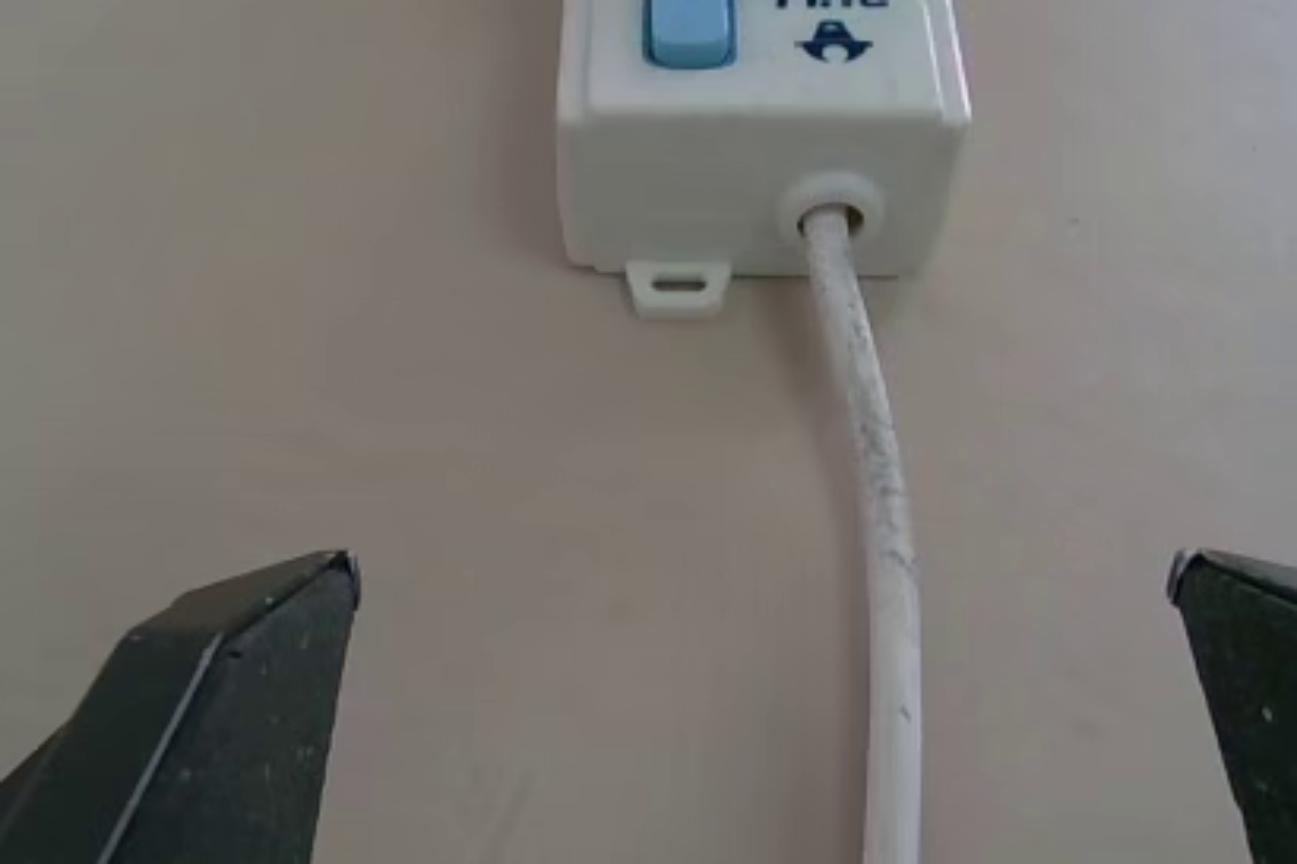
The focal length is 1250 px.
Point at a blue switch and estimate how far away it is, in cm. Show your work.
Location: (691, 20)
Edge pixels: (643, 17), (735, 17)
Apparent size = 735 - 643 = 92 px
Real size ≈ 1.3 cm
Depth = focal length * real size / apparent size = 1250 * 1.3 / 92 = 17.7 cm
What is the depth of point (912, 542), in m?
0.18
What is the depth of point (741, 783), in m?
0.16
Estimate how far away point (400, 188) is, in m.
0.20
